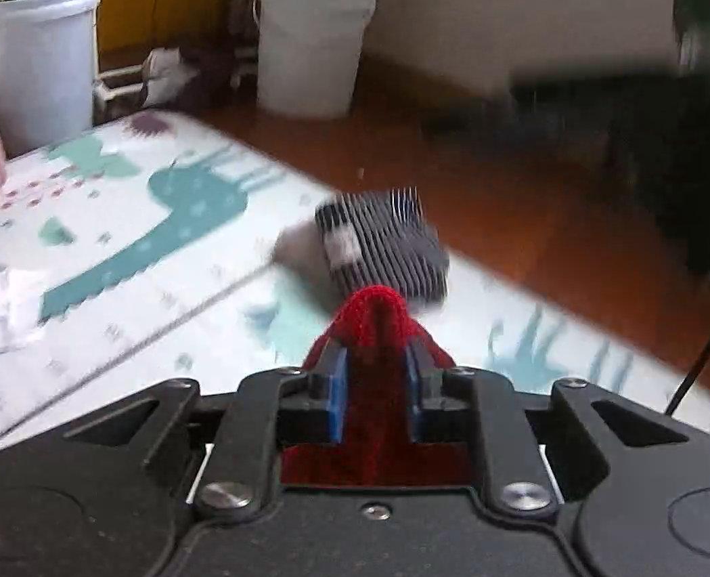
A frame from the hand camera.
In the comparison between the spot at pixel (70, 401) and the spot at pixel (103, 309), the closer to the camera is the spot at pixel (70, 401).
In this image, the depth of the spot at pixel (332, 258) is roughly 73.4 cm.
The camera is separated from the spot at pixel (581, 23) by 112.4 cm.
The straight-line distance between the spot at pixel (32, 51) and the spot at pixel (103, 309) is 64.6 cm.
The Euclidean distance from the spot at pixel (332, 258) to the spot at pixel (282, 133) measures 60.8 cm.
When the spot at pixel (282, 133) and the spot at pixel (485, 262) are compared by camera distance, the farther is the spot at pixel (282, 133).
In this image, the depth of the spot at pixel (32, 51) is roughly 83.4 cm.
